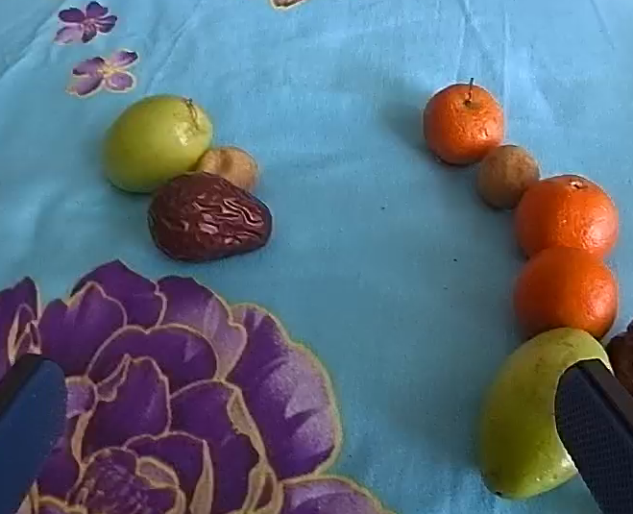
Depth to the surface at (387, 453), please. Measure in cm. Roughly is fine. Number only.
17
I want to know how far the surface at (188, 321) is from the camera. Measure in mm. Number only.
200
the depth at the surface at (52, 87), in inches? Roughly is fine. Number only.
11
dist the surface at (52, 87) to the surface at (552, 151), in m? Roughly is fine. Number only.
0.26
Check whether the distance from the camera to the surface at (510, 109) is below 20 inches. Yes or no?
Yes.
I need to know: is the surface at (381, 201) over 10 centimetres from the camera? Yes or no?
Yes.
